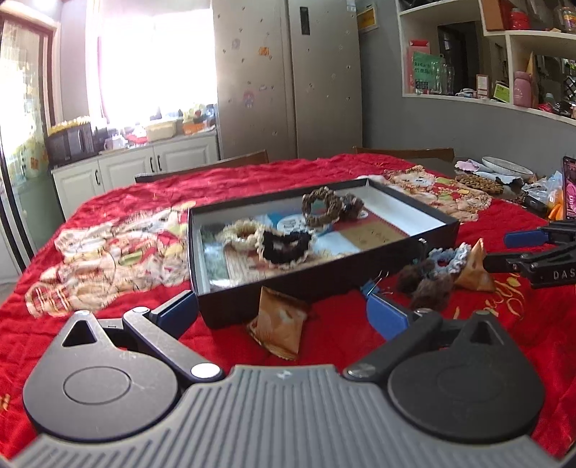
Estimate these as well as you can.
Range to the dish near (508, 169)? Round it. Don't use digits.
sixty-two centimetres
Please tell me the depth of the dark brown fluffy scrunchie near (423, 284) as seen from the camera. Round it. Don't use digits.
twenty-one centimetres
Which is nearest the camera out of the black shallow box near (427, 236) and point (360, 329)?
point (360, 329)
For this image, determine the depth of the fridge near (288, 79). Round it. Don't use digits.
one hundred thirty-nine centimetres
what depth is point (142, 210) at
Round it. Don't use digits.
forty-nine centimetres
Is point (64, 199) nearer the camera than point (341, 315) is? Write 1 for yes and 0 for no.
0
